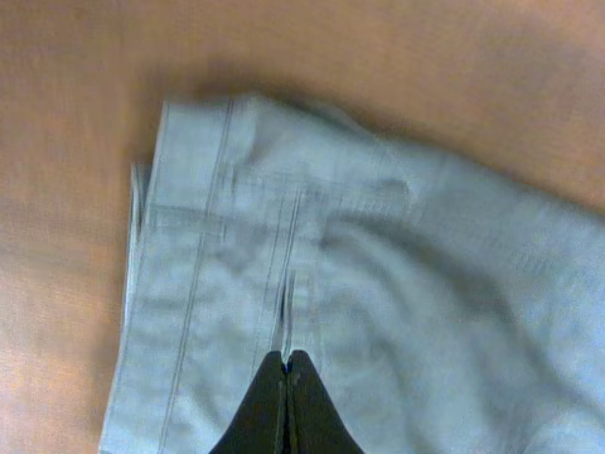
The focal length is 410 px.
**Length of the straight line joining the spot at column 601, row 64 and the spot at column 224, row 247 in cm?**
35.5

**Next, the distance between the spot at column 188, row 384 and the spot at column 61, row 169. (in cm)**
16.6

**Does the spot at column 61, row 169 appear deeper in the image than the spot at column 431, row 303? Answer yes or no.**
No.

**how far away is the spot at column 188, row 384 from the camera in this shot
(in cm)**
27.9

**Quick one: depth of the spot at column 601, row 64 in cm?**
35.6

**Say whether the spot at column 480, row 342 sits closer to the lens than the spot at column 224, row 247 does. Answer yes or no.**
No.

